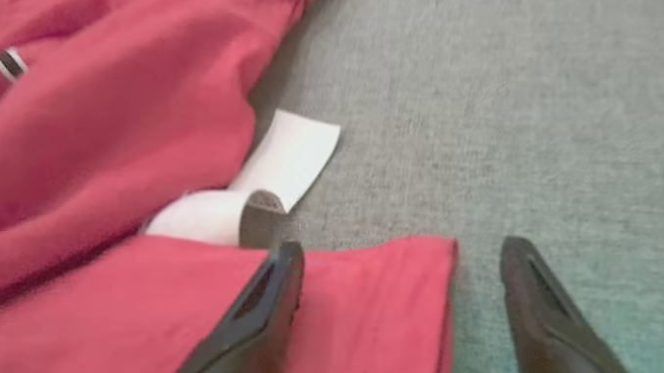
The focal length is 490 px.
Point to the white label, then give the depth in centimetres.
(288, 160), 15.3 cm

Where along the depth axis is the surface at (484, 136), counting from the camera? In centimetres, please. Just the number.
13.9

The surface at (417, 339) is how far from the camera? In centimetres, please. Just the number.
9.5

